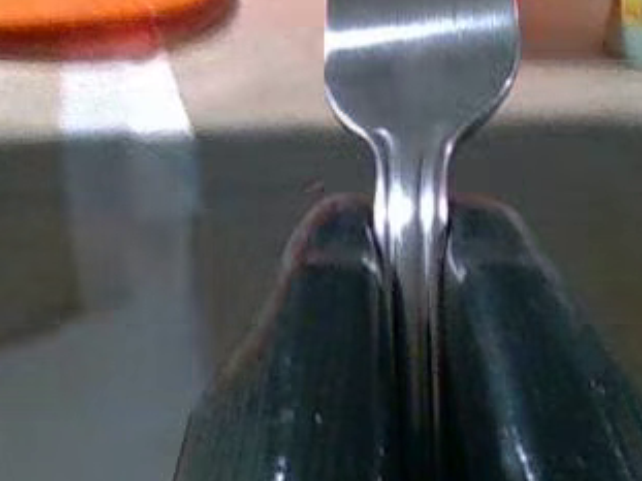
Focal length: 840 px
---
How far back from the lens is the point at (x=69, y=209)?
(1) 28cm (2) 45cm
(1)
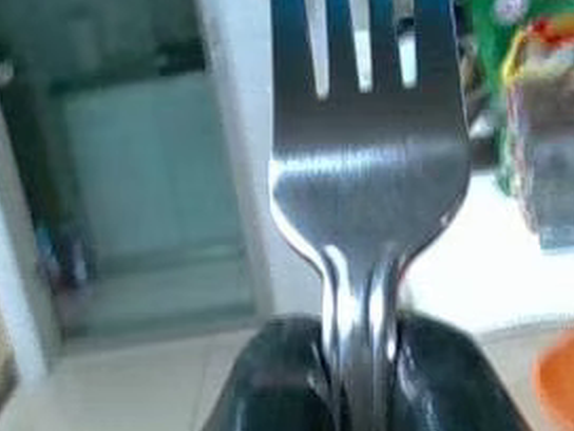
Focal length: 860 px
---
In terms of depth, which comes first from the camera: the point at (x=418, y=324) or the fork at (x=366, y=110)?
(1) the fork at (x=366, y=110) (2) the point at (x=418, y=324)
(2)
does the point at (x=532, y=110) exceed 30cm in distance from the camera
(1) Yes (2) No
(1)
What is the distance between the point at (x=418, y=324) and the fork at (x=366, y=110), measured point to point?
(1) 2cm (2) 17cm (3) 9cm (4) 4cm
(4)
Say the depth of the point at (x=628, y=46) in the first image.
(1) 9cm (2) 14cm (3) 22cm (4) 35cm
(4)
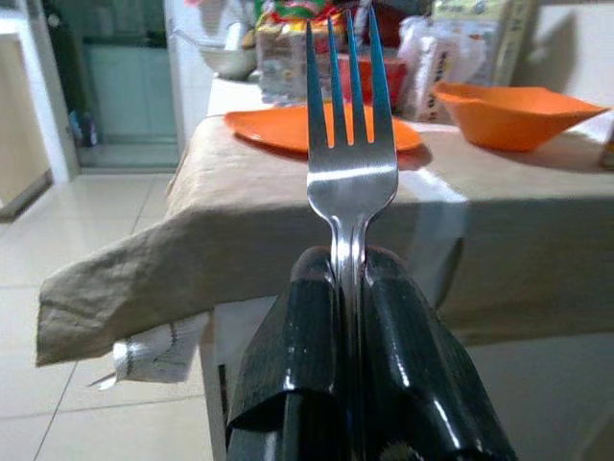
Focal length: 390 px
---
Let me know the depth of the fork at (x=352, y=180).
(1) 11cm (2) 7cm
(1)
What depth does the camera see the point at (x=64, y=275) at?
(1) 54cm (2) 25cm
(2)
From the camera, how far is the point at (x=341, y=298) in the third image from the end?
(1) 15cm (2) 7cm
(2)
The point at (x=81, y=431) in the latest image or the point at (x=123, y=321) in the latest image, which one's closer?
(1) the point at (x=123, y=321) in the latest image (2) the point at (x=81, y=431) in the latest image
(1)
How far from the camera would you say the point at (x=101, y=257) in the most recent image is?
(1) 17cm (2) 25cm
(2)
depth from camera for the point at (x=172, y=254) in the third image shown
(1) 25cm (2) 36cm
(1)
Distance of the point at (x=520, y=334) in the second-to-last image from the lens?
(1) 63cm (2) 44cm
(2)
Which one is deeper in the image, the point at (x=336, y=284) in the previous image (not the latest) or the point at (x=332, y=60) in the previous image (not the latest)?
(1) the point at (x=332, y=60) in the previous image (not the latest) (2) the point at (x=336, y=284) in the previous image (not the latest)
(1)
